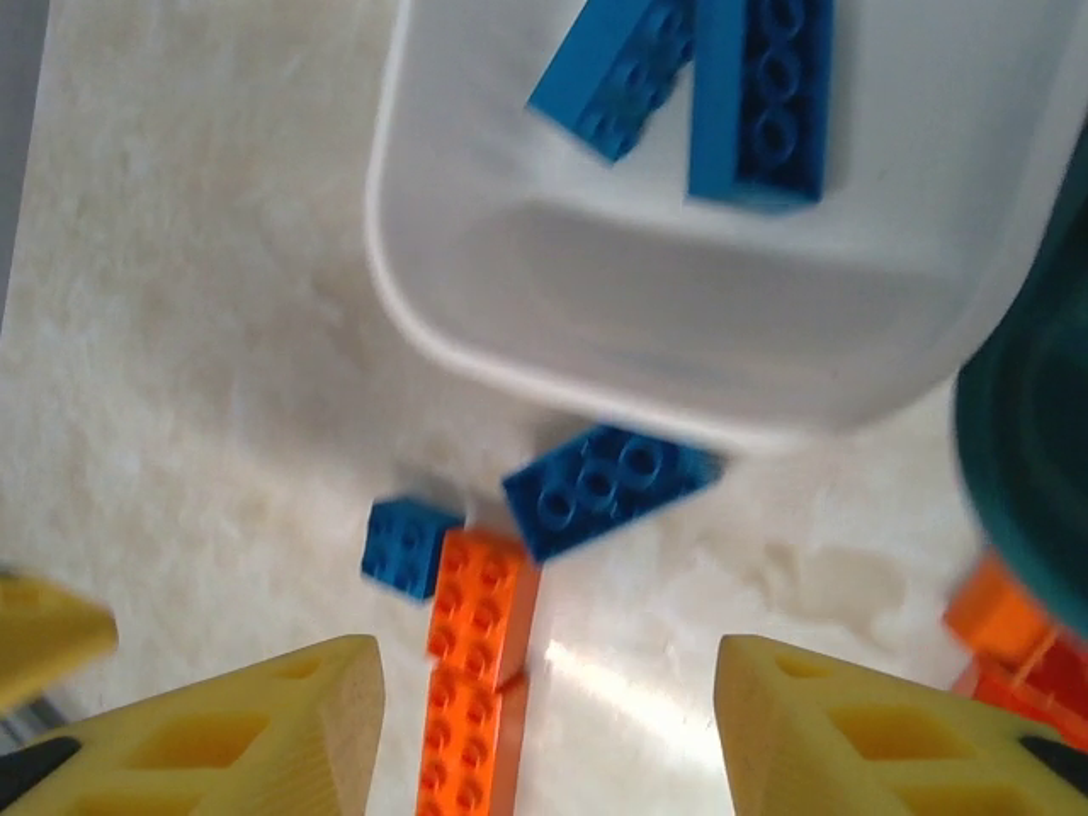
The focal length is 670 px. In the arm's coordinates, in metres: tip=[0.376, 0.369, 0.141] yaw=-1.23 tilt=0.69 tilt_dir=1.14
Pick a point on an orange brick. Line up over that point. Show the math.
Orange brick: pixel (488, 578)
Going straight down, the gripper lands at: (759, 533)
Error right in the image: about -0.086 m
Error up in the image: about -0.019 m
Image right, in the arm's axes = (cos(yaw), sin(yaw)) = (cos(-1.23), sin(-1.23)) = (0.334, -0.942)
Image up, in the arm's axes = (-sin(yaw), cos(yaw)) = (0.942, 0.334)
Move = error right * image right + error up * image up = -0.086 * (0.334, -0.942) + (-0.019) * (0.942, 0.334) = (-0.047, 0.075) m
New position = tip + move = (0.376, 0.369) + (-0.047, 0.075) = (0.329, 0.444) m
Distance to move = sqrt((-0.047)^2 + 0.075^2) = 0.089 m
Lined up before the move (within 0.02 m)? 0.089 >= 0.02, so no
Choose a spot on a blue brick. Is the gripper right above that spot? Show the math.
Blue brick: pixel (609, 476)
Going straight down, the gripper lands at: (759, 533)
Error right in the image: about -0.040 m
Error up in the image: about 0.018 m
Image right, in the arm's axes = (cos(yaw), sin(yaw)) = (cos(-1.23), sin(-1.23)) = (0.334, -0.942)
Image up, in the arm's axes = (-sin(yaw), cos(yaw)) = (0.942, 0.334)
Move = error right * image right + error up * image up = -0.040 * (0.334, -0.942) + 0.018 * (0.942, 0.334) = (0.004, 0.044) m
New position = tip + move = (0.376, 0.369) + (0.004, 0.044) = (0.380, 0.413) m
Distance to move = sqrt(0.004^2 + 0.044^2) = 0.044 m
Lined up (within 0.02 m)? 0.044 >= 0.02, so no
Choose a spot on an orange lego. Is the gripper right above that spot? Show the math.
Orange lego: pixel (995, 619)
Going straight down, the gripper lands at: (759, 533)
Error right in the image: about 0.060 m
Error up in the image: about -0.014 m
Image right, in the arm's axes = (cos(yaw), sin(yaw)) = (cos(-1.23), sin(-1.23)) = (0.334, -0.942)
Image up, in the arm's axes = (-sin(yaw), cos(yaw)) = (0.942, 0.334)
Move = error right * image right + error up * image up = 0.060 * (0.334, -0.942) + (-0.014) * (0.942, 0.334) = (0.007, -0.061) m
New position = tip + move = (0.376, 0.369) + (0.007, -0.061) = (0.383, 0.308) m
Distance to move = sqrt(0.007^2 + (-0.061)^2) = 0.061 m
Lined up (within 0.02 m)? 0.061 >= 0.02, so no
